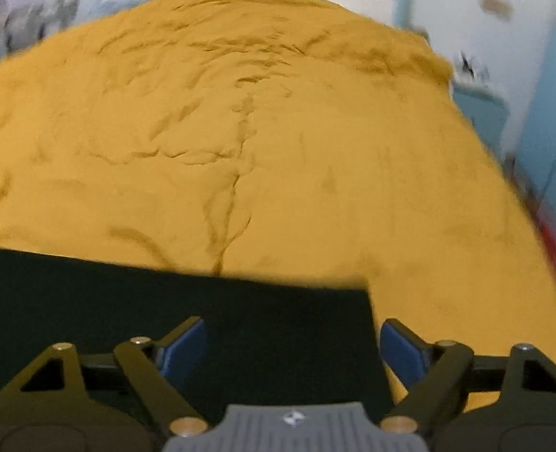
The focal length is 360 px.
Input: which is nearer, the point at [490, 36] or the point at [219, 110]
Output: the point at [219, 110]
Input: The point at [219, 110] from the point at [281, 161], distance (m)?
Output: about 0.210 m
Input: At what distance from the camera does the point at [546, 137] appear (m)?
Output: about 1.347 m
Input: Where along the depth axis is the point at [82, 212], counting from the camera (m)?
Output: about 0.338 m
